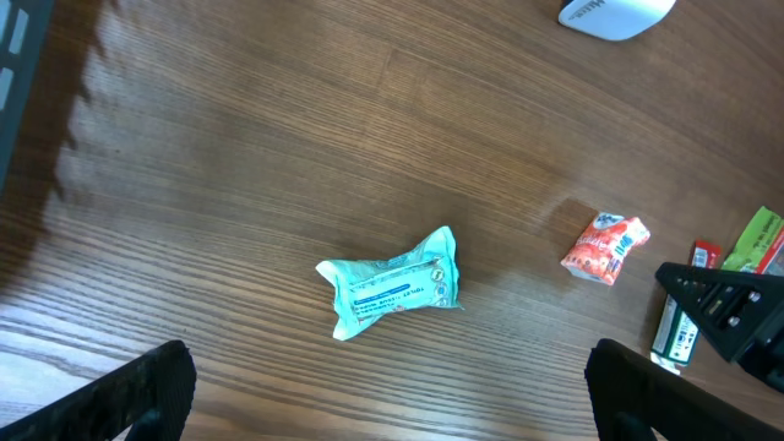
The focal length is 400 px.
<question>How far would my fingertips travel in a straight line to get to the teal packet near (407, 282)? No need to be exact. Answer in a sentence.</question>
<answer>The gap from the gripper tips to the teal packet near (407, 282) is around 24 centimeters.</answer>
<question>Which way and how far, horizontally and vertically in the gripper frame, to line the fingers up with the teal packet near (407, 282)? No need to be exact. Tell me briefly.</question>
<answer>Go 1 centimeter to the right and 12 centimeters down.</answer>
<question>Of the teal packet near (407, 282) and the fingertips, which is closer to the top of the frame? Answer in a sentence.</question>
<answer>The teal packet near (407, 282) is closer to the top edge than the fingertips.</answer>
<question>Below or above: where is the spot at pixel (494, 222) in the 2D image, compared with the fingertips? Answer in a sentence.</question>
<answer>In the 2D image, the spot at pixel (494, 222) is above the fingertips.</answer>
